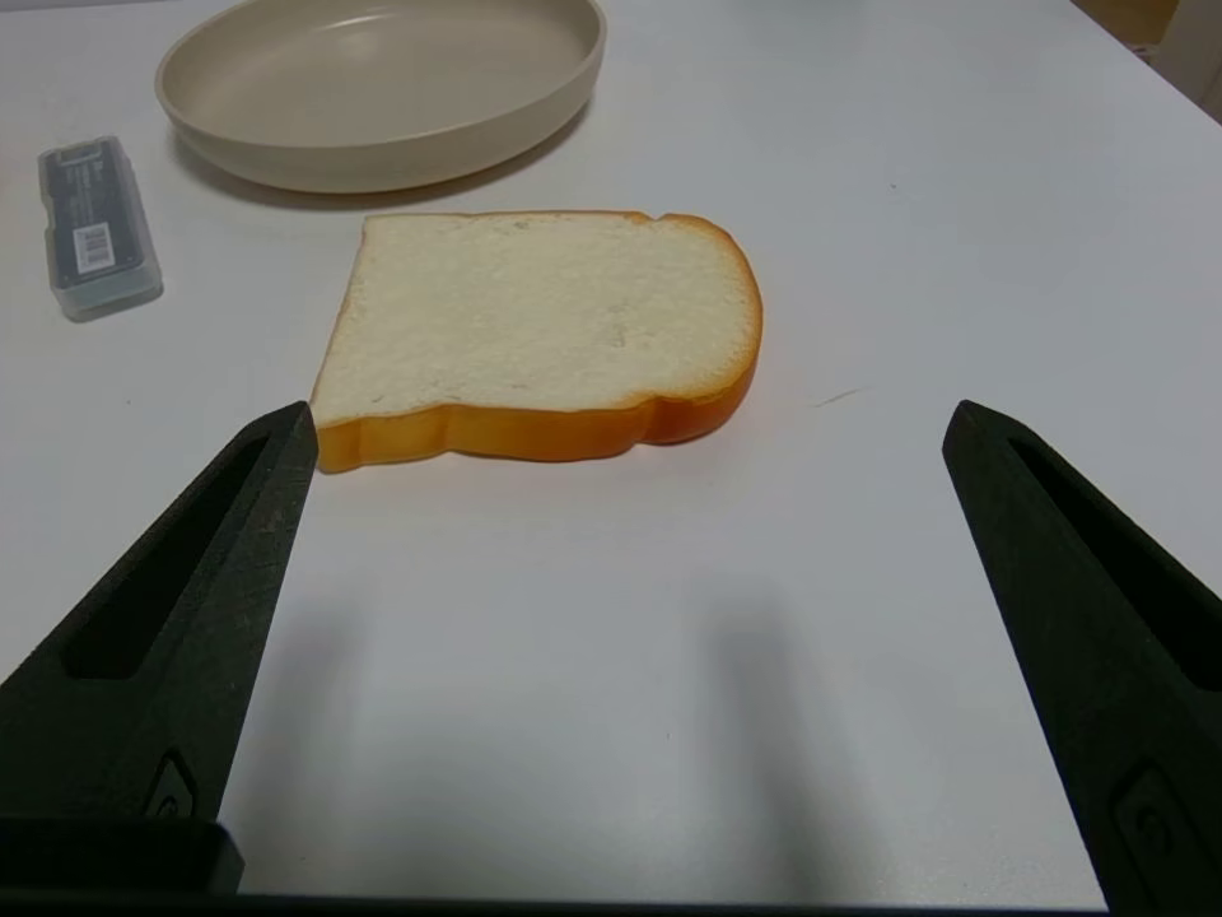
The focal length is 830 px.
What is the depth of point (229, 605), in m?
0.096
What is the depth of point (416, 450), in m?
0.249
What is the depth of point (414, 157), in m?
0.340
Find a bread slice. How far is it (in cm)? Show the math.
Pixel: (546, 339)
Endpoints: (328, 345), (762, 323)
Apparent size = sqrt((762 - 328)**2 + (345 - 323)**2) = 435 px
Physical size ~ 13.6 cm
Depth = focal length * physical size / apparent size = 830 * 13.6 / 435 = 25.9 cm
